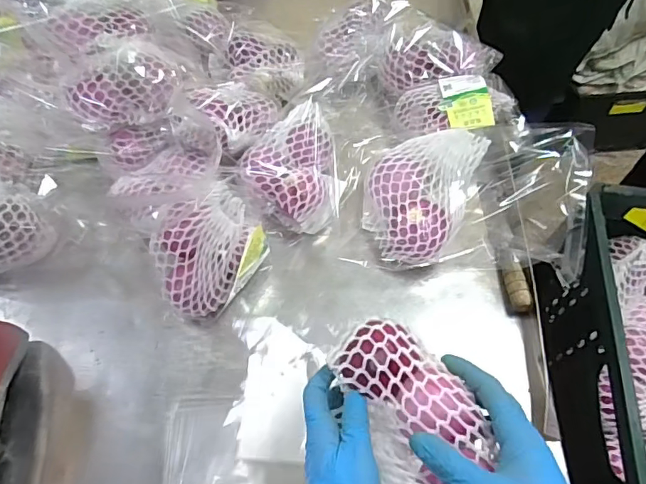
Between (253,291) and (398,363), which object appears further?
(253,291)

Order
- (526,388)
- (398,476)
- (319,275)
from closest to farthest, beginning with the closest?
(398,476) → (526,388) → (319,275)

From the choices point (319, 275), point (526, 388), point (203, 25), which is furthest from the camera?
point (203, 25)

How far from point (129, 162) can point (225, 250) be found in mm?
238

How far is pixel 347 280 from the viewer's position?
0.645 m

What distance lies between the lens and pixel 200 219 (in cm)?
54.6

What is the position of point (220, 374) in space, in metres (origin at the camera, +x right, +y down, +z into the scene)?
(-0.122, 0.158, 0.579)

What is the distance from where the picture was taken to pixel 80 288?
2.163ft

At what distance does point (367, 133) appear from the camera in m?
0.730

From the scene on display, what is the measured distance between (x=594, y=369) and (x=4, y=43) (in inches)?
34.38

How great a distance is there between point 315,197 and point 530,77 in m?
0.670

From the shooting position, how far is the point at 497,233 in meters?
0.654

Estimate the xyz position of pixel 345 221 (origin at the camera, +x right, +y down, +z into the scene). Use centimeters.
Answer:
(3.0, -2.7, 65.4)

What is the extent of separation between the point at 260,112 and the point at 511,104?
1.168ft

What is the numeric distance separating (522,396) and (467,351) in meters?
0.078

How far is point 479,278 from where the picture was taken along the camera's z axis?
2.105 ft

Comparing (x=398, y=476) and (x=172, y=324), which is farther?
(x=172, y=324)

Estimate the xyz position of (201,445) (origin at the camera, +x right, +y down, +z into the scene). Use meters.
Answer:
(-0.134, 0.226, 0.537)

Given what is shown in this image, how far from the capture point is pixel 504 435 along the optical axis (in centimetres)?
34.1

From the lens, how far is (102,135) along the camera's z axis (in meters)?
0.672

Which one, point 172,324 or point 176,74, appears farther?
point 176,74

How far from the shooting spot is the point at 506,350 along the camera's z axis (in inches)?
23.65

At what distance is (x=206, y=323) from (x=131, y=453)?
0.540 feet
